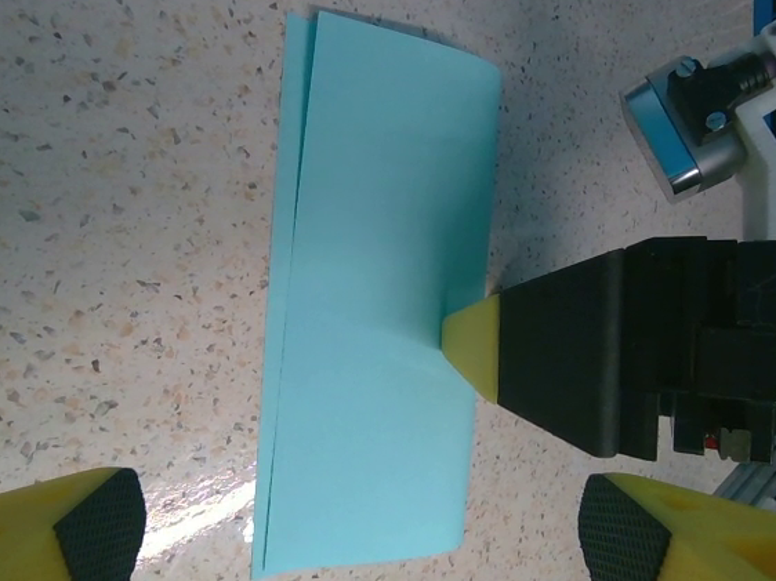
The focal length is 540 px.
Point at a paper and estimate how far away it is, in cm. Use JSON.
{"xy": [385, 189], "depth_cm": 20.7}
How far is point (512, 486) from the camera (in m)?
0.271
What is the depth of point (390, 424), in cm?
21.5
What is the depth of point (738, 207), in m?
0.458
